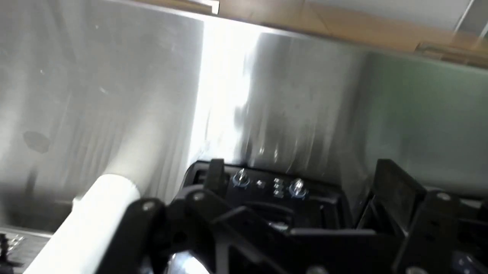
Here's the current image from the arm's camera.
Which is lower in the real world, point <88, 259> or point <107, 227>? Point <107, 227>
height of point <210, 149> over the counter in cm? About 0.0cm
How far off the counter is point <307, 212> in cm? About 8.0cm
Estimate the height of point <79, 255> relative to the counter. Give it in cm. About 16.5cm
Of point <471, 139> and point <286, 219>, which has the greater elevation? Point <286, 219>
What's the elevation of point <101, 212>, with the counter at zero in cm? About 8.2cm
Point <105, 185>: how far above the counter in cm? About 3.1cm
